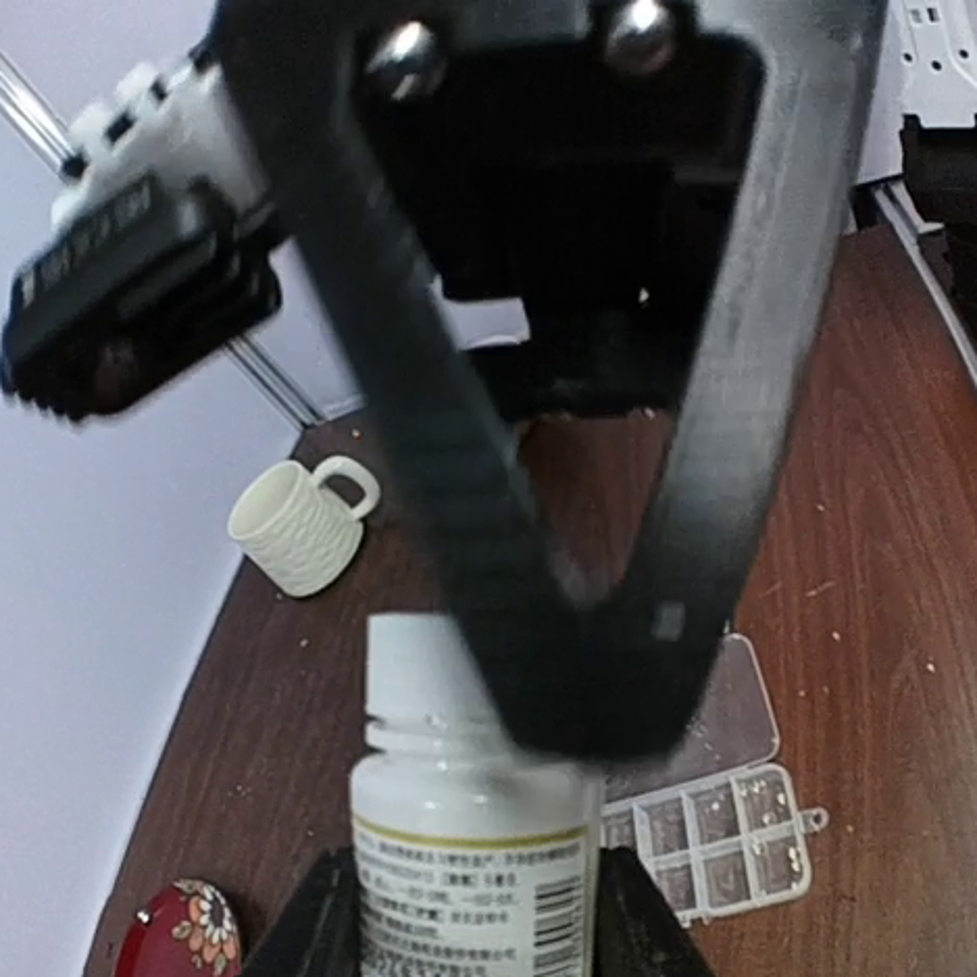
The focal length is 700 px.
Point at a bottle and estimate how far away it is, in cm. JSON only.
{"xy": [476, 834], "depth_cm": 7.2}
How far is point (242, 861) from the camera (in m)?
0.460
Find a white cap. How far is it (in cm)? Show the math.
Position in the image: (423, 675)
Edge pixels: (431, 715), (434, 616)
Size in the image = √((434 − 431)² + (715 − 616)²) = 99 px
True size ≈ 1.2 cm
Distance = focal length × true size ÷ size in the image = 700 × 1.2 ÷ 99 = 8.5 cm
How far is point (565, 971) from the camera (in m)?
0.072
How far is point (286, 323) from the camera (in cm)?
82.0
